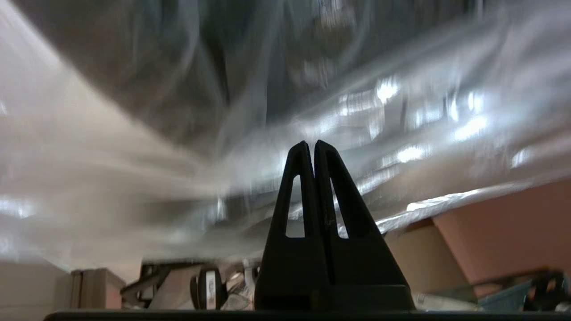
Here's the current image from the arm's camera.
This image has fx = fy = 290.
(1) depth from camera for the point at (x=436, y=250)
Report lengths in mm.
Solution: 1232 millimetres.
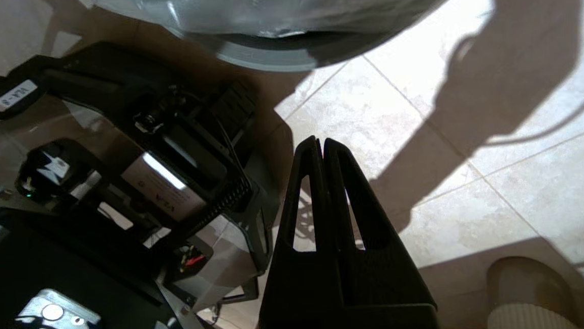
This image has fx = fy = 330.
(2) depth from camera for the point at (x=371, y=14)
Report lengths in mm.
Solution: 167 millimetres.
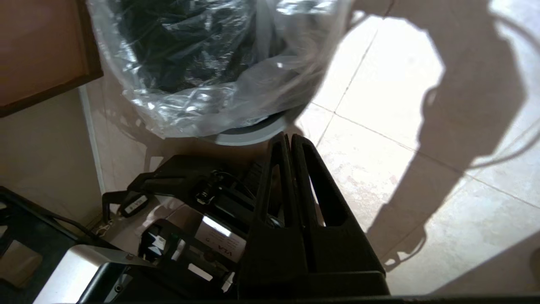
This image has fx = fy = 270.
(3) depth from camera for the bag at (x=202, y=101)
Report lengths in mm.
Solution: 295 millimetres.
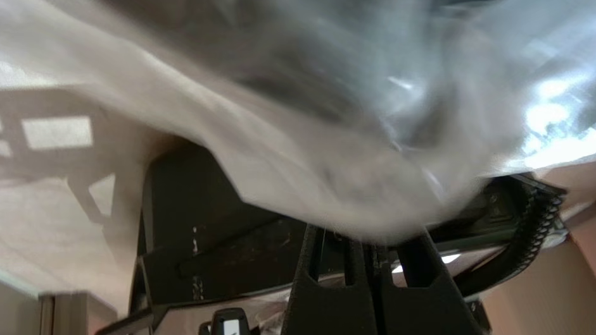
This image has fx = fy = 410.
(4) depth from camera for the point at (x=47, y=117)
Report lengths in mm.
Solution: 450 millimetres.
